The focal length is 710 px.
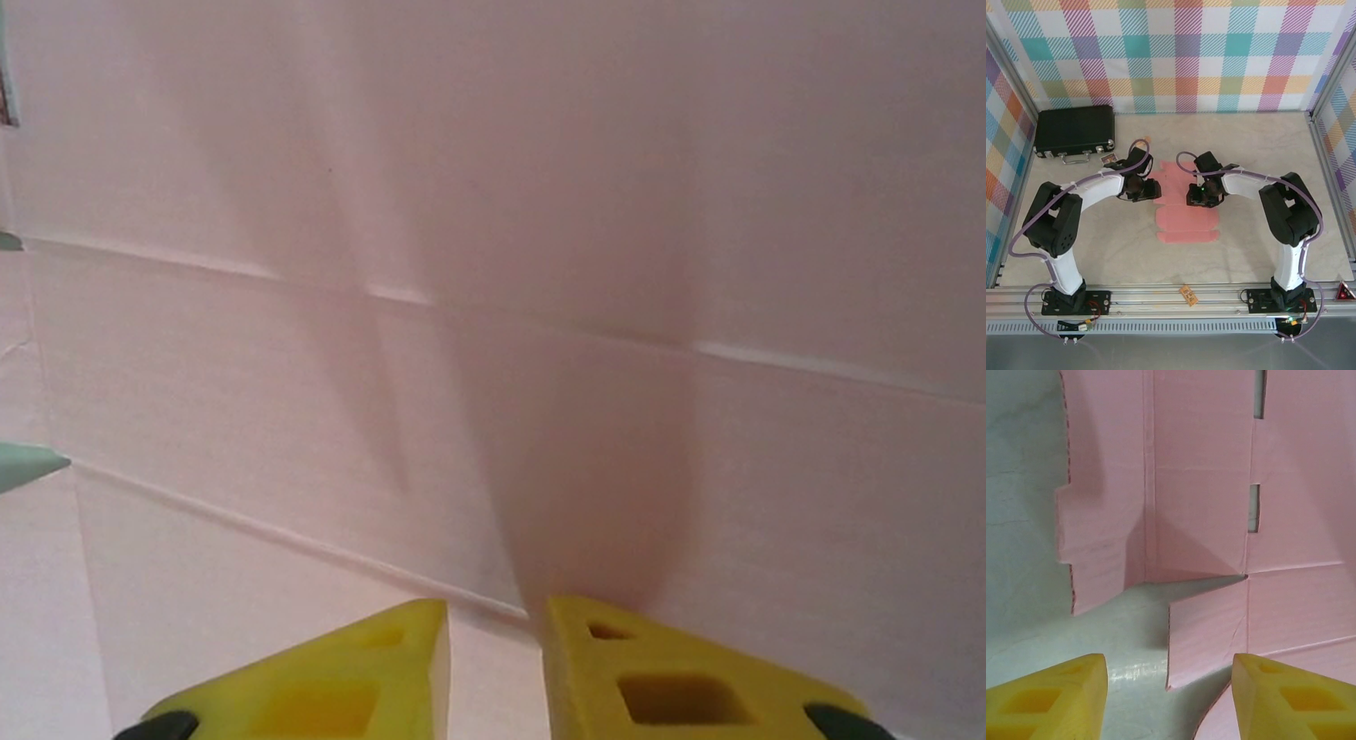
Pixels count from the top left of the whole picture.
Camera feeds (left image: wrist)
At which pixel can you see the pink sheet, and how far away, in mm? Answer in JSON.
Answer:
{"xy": [511, 209], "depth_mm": 83}

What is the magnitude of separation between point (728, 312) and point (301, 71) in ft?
0.197

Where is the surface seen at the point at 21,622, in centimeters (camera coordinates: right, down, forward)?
(-10.4, 5.6, 15.2)

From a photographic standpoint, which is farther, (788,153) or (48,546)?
(48,546)

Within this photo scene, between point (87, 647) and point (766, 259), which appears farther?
point (87, 647)

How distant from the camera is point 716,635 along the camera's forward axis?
87mm

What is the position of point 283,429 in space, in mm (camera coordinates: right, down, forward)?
(-32, 9, 107)

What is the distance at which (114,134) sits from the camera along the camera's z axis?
10.4 centimetres

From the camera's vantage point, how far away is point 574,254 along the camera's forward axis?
8.1cm

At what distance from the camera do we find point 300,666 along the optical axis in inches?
2.83

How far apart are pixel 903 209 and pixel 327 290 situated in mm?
69

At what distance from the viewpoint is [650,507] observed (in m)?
0.086

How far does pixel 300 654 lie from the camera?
0.075m

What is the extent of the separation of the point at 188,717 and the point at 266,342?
0.054 m

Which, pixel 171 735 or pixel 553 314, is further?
pixel 553 314

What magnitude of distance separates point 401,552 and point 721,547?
0.046 meters

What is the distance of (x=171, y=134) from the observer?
0.100 metres

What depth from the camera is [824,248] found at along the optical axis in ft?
0.232
